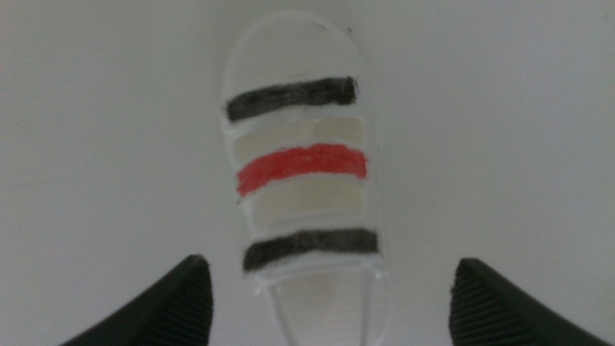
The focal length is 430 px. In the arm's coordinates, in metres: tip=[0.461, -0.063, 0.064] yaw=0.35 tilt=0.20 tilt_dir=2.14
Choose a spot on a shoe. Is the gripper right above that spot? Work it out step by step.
Shoe: at (303, 183)
Going straight down, the gripper lands at: (328, 246)
Error right in the picture ≈ -0.009 m
Error up in the picture ≈ 0.022 m
Picture right, in the arm's axes = (cos(yaw), sin(yaw)) = (cos(0.35), sin(0.35)) = (0.939, 0.343)
Picture up, in the arm's axes = (-sin(yaw), cos(yaw)) = (-0.343, 0.939)
Move = error right × picture right + error up × picture up = -0.009 × (0.939, 0.343) + 0.022 × (-0.343, 0.939) = (-0.016, 0.018) m
Target = tip + move = (0.461, -0.063) + (-0.016, 0.018) = (0.445, -0.045) m
Length of the move = √((-0.016)² + 0.018²) = 0.024 m
Lined up (within 0.02 m)? 0.024 ≥ 0.02, so no
